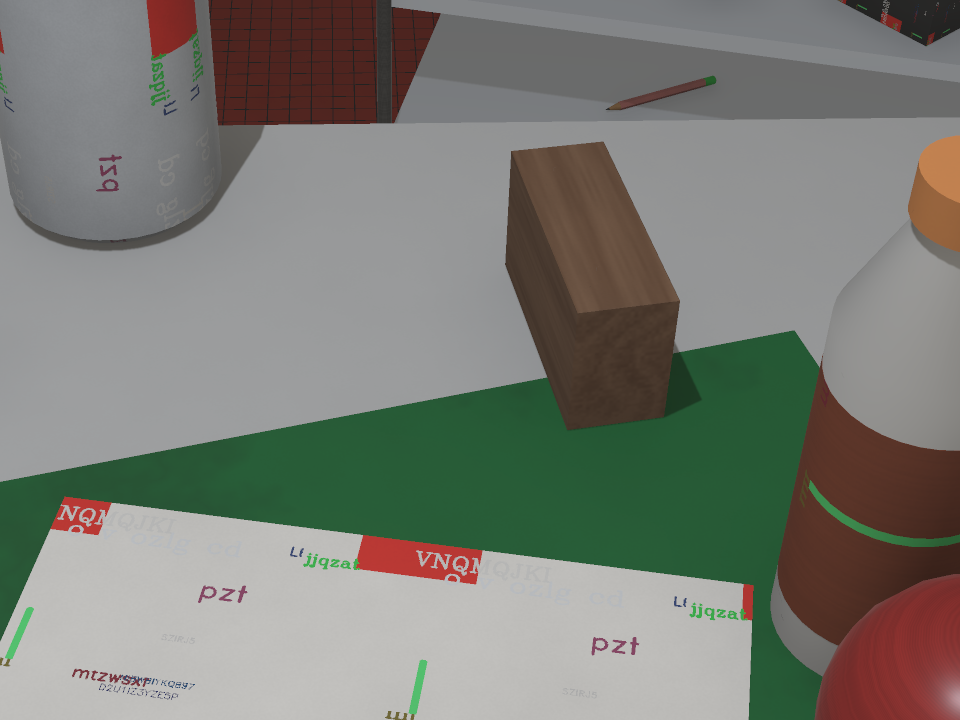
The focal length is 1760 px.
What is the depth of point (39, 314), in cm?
60.5
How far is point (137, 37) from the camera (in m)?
0.58
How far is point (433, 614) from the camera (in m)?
0.51
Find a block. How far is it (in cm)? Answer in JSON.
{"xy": [589, 285], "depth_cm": 54.5}
